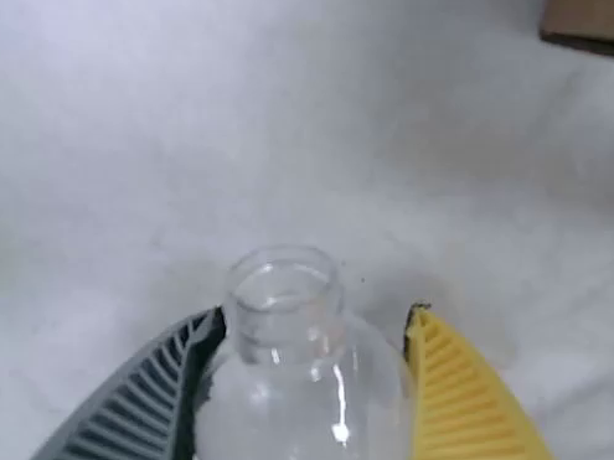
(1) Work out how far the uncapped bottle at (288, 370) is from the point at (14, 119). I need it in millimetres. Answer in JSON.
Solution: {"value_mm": 83}
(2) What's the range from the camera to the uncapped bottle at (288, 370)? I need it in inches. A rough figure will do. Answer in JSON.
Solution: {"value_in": 5}
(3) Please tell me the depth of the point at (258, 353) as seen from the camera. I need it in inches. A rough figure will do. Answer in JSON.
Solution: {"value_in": 5}
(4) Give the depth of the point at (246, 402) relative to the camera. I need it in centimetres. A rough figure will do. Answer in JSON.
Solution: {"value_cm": 13}
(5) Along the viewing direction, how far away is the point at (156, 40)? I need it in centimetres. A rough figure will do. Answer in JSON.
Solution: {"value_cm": 12}
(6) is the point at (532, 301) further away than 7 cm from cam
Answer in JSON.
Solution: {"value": true}
